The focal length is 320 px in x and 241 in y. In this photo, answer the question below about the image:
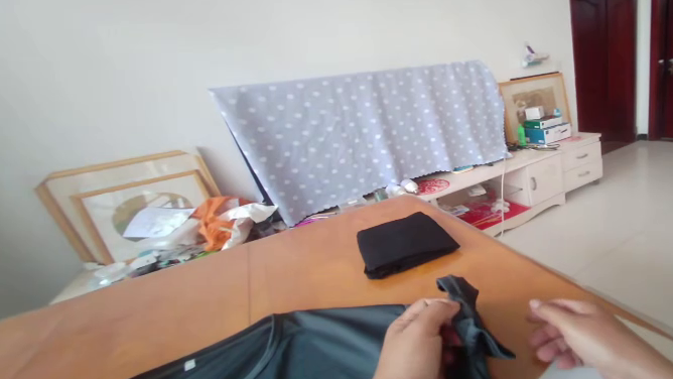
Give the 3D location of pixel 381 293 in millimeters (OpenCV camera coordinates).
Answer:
(81, 230, 583)

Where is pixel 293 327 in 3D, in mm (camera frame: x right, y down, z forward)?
(-52, 268, 572)

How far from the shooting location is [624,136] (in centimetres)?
271.0

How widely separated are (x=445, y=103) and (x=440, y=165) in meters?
0.44

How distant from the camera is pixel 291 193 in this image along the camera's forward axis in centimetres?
152.3

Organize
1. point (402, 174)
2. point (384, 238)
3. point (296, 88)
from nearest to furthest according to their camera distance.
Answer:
1. point (384, 238)
2. point (296, 88)
3. point (402, 174)

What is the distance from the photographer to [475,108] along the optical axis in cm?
153.5

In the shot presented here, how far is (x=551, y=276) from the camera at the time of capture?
49.9 centimetres

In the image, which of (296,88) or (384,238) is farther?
(296,88)

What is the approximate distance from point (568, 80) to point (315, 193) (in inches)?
84.24

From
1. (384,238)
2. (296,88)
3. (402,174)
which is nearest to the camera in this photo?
(384,238)

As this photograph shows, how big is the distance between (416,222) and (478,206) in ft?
4.30

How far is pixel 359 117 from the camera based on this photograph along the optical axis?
142.2 cm

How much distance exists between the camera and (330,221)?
0.96m

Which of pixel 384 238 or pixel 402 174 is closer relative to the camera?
pixel 384 238

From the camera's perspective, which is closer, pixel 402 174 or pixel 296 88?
pixel 296 88

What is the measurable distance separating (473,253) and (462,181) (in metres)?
1.00

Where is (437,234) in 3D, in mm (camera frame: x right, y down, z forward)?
(202, 124, 647)

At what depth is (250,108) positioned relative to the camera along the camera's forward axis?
4.370 feet

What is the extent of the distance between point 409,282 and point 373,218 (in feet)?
1.12

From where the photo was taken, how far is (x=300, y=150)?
4.796ft

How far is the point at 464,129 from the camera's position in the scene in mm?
1557

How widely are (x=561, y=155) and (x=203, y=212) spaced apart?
189.6cm
